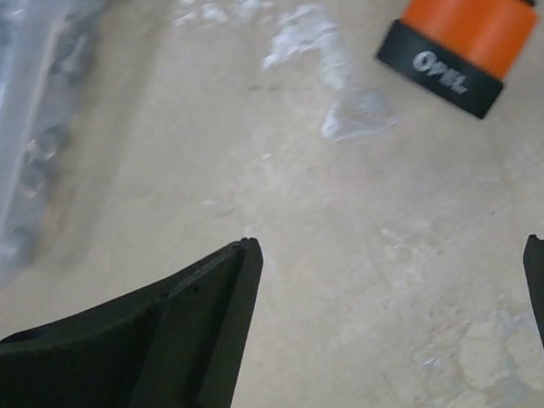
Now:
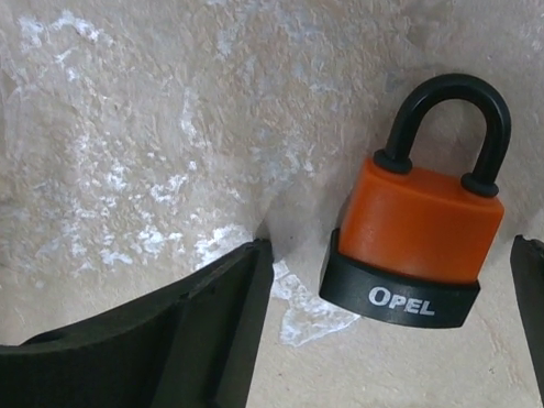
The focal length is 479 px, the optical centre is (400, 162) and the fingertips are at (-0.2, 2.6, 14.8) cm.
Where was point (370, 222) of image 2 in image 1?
out of view
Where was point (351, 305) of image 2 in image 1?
[397, 64]
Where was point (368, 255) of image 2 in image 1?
[422, 24]
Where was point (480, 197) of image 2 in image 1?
[521, 1]
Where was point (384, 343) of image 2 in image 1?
[407, 158]
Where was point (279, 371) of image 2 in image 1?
[310, 165]
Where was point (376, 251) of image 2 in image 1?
[429, 21]
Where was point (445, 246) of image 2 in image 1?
[485, 34]
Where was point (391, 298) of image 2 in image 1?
[433, 65]
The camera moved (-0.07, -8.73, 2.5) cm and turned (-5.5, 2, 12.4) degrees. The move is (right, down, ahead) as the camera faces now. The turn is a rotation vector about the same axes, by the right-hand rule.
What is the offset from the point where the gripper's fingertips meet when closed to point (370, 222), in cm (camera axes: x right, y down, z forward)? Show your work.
Match in image 1: out of view, so can't triangulate
Depth ≈ 12.8 cm
Right of the camera = (x - centre x) · depth / focal length = (370 - 400) · 12.8 / 479 = -0.8 cm
Down from the camera = (y - centre y) · depth / focal length = (222 - 162) · 12.8 / 479 = 1.6 cm
From the fingertips = (right, down, depth) - fingertips = (-0.8, 1.6, 12.8) - (-0.2, 2.6, 14.8) = (-0.6, -1.0, -2.0) cm
Between the fingers? no
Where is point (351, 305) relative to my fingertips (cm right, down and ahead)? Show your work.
Match in image 1: (397, 64)
Lens distortion: small
Without the rotation = (397, 64) rotated by (5.5, -2, -12.4) degrees = (354, 20)
Parallax in y = 20 - 305 = -285 px
Pixels from centre = 20 - 162 = -142 px
Depth = (focal length · move down - pixels from centre · move ahead) / parallax = (479 · (-8.73) - (-142) · 2.5) / (-285) = (-4181.67 - (-355)) / (-285) = -3826.67 / (-285) = 13.4 cm
Right of the camera = (x - centre x) · depth / focal length = (351 - 400) · 13.4 / 479 = -1.4 cm
Down from the camera = (y - centre y) · depth / focal length = (305 - 162) · 13.4 / 479 = 4.0 cm
From the fingertips = (right, down, depth) - fingertips = (-1.4, 4.0, 13.4) - (-0.2, 2.6, 14.8) = (-1.2, 1.4, -1.4) cm
Between the fingers? yes
